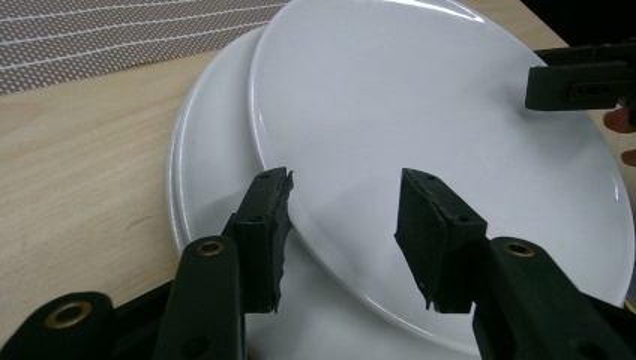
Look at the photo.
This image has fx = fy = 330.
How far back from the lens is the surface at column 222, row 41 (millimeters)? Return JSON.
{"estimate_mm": 176}
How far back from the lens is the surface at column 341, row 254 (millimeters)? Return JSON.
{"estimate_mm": 98}
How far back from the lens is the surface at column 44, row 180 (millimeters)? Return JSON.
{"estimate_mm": 112}
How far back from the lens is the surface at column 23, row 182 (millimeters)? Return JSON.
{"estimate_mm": 110}
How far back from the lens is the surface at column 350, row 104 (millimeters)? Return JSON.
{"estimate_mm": 143}
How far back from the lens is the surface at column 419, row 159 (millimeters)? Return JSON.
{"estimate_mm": 146}
